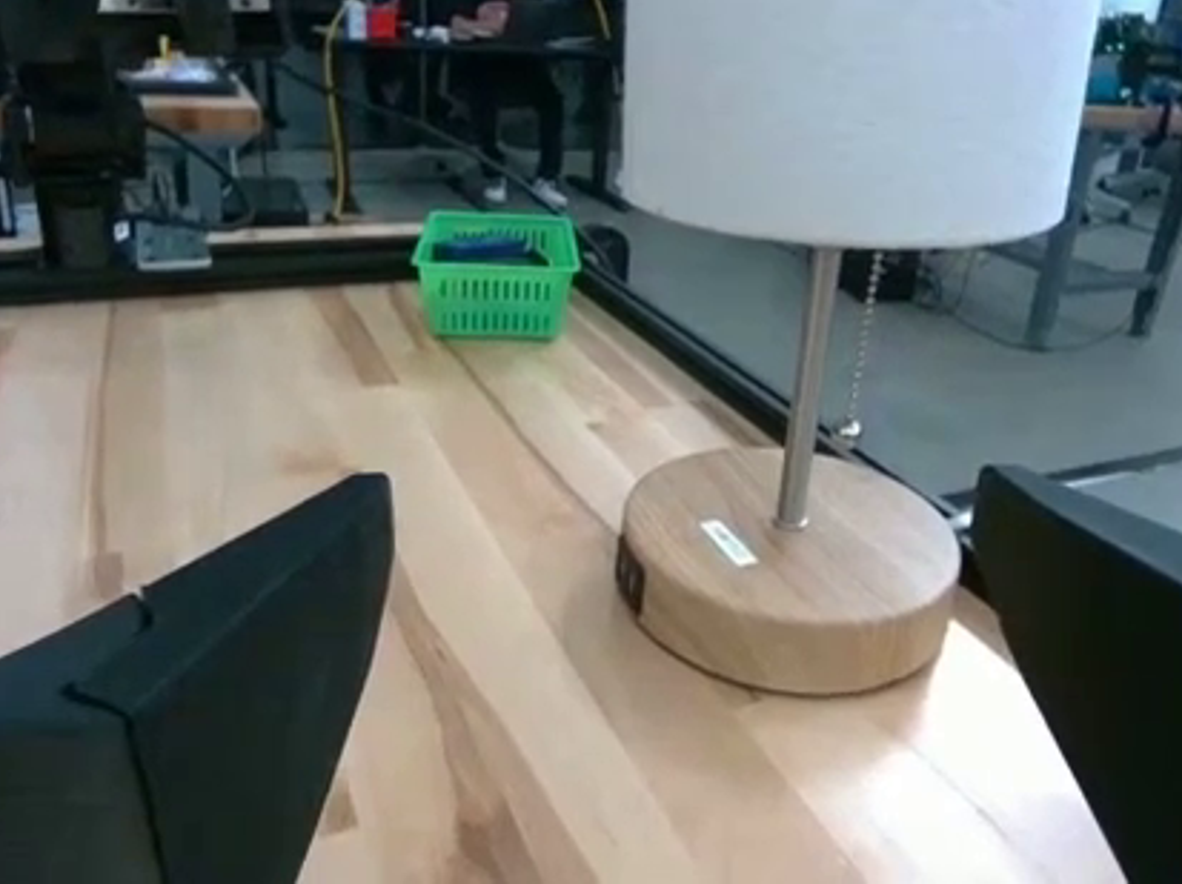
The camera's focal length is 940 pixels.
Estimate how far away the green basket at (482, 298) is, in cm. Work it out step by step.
True size: about 10.3 cm
Edge pixels: (418, 273), (570, 278)
Size in pixels = sqrt((570 - 418)^2 + (278 - 273)^2) = 152 px
Depth = focal length * true size / size in pixels = 940 * 10.3 / 152 = 63.7 cm
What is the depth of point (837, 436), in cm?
50.3
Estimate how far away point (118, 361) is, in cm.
57.8
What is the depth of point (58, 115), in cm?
60.8
